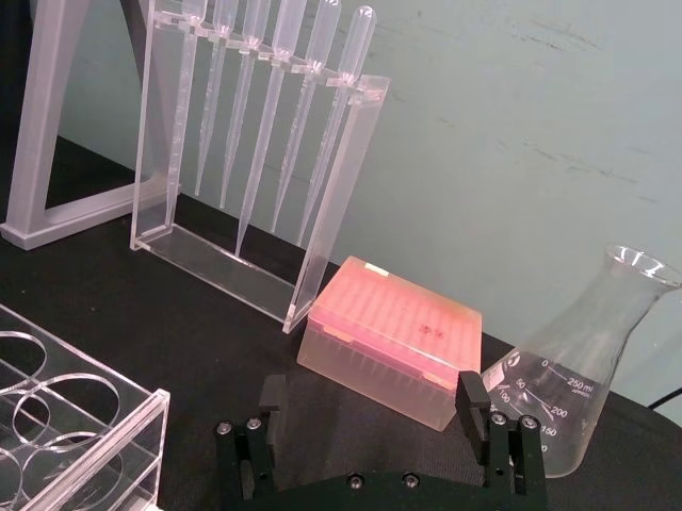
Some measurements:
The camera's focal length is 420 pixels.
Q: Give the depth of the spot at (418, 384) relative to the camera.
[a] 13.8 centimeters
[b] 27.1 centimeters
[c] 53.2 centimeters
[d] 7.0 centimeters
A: [b]
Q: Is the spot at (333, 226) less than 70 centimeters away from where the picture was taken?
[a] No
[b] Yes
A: [b]
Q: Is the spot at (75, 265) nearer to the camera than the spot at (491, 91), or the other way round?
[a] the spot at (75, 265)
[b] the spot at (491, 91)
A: [a]
